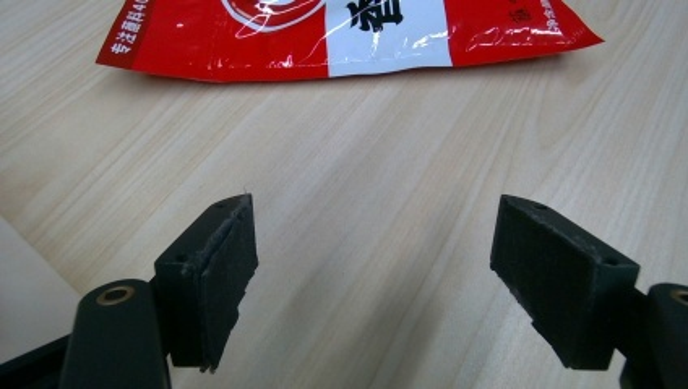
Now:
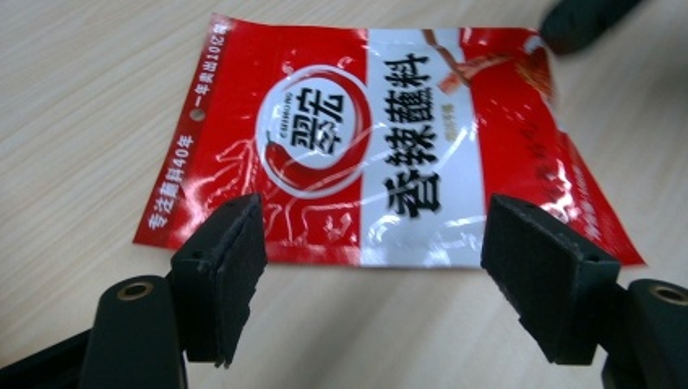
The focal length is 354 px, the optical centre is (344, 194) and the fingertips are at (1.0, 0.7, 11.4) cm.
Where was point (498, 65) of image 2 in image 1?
out of view
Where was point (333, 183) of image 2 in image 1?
[296, 15]
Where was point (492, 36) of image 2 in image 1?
out of view
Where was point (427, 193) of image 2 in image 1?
[389, 7]
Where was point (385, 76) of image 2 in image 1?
out of view
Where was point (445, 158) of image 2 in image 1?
out of view
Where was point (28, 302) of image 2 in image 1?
out of view
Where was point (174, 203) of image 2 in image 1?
[137, 36]
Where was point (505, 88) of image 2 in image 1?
out of view
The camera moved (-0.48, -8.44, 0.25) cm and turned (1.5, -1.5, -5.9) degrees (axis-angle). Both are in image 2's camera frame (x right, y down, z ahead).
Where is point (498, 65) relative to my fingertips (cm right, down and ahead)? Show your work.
Same point in image 1: out of view, so can't triangulate
Depth ≈ 20.9 cm
Right of the camera = (x − centre x) × depth / focal length = (498 − 344) × 20.9 / 354 = 9.1 cm
Down from the camera = (y − centre y) × depth / focal length = (65 − 194) × 20.9 / 354 = -7.6 cm
Offset = (right, down, depth) − fingertips = (9.1, -7.6, 20.9) − (1.0, 0.7, 11.4) = (8.1, -8.3, 9.5) cm
Would closing now pinch that exact spot? no
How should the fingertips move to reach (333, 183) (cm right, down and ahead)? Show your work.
Same point in image 1: (296, 15)
Lens distortion: small
Corrected for the turn = (296, 15) rotated by (-1.5, 1.5, 5.9) degrees = (324, 23)
Shift in y = 23 − 183 = -160 px
Pixels from centre = 23 − 194 = -171 px
Depth = (focal length × move down − pixels from centre × move ahead) / shift = (354 × (-8.44) − (-171) × 0.25) / (-160) = (-2987.76 − (-42.75)) / (-160) = -2945.01 / (-160) = 18.4 cm
Right of the camera = (x − centre x) × depth / focal length = (333 − 344) × 18.4 / 354 = -0.6 cm
Down from the camera = (y − centre y) × depth / focal length = (183 − 194) × 18.4 / 354 = -0.6 cm
Offset = (right, down, depth) − fingertips = (-0.6, -0.6, 18.4) − (1.0, 0.7, 11.4) = (-1.6, -1.3, 7.0) cm
Would closing now pinch that exact spot? no
